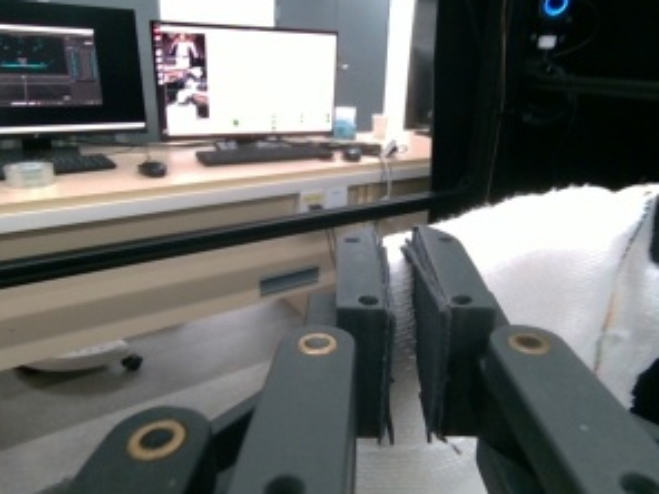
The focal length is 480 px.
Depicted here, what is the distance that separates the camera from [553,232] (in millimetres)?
137

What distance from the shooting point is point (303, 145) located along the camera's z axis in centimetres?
168.3

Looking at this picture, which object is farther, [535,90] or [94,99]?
[94,99]

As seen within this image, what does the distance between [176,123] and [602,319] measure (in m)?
1.538

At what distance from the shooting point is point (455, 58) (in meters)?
1.218

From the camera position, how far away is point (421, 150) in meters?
1.758

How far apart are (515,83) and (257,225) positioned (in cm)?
79.7

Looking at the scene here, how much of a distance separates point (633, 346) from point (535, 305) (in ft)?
0.192

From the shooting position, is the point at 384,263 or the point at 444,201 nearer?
the point at 384,263

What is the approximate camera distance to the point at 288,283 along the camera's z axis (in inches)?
61.44

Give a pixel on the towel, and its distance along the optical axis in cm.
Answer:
(553, 250), 13.6 cm

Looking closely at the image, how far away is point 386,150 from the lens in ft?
5.382

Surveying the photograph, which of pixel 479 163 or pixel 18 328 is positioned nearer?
pixel 18 328

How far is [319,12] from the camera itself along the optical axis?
3.491 metres

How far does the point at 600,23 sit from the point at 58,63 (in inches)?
56.97

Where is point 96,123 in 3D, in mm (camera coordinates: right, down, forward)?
(-697, -372, 1465)

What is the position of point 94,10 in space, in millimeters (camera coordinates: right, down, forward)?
(-660, -669, 1367)

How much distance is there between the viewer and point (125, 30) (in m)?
1.420
